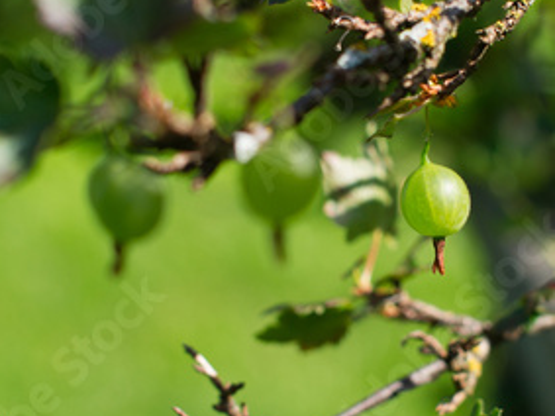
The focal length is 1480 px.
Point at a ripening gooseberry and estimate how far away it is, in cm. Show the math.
Pixel: (436, 203)
Edge pixels: (426, 150), (442, 273)
Size in pixels = √((442 - 426)² + (273 - 150)²) = 124 px
Physical size ≈ 2.6 cm
Distance = focal length × physical size / size in pixels = 1480 × 2.6 / 124 = 31.0 cm
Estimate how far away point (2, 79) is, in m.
0.431
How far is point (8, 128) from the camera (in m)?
0.423
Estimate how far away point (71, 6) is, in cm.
41.4
